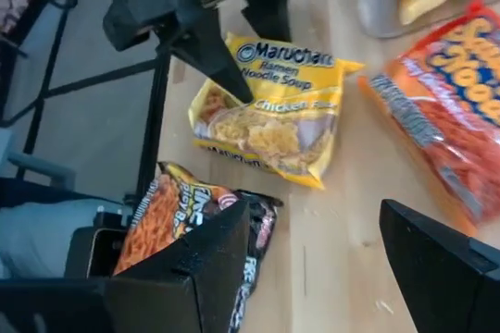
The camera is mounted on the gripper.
### Considering only straight-line distance, is the red packet near (481,110) within 100 mm of the gripper's fingertips? Reply YES or NO.
NO.

### As seen in the frame, on which horizontal side of the yellow packet near (272,110) are the fingertips?
Right.

### Does forward motion of 90 mm put the gripper's fingertips on the far side of the point level with the yellow packet near (272,110)? Reply YES or NO.
NO.

